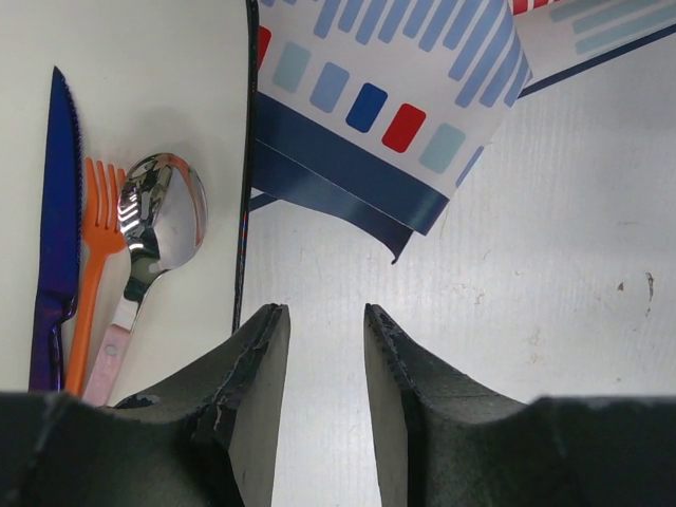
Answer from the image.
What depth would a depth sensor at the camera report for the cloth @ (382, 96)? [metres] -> around 0.197 m
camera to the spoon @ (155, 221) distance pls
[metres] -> around 0.206 m
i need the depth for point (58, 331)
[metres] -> around 0.229 m
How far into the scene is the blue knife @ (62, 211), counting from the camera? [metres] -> around 0.215 m
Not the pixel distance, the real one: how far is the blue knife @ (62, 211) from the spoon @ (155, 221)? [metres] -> around 0.050 m
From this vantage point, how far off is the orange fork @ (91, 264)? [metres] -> around 0.218 m
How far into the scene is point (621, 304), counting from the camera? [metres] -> around 0.259 m
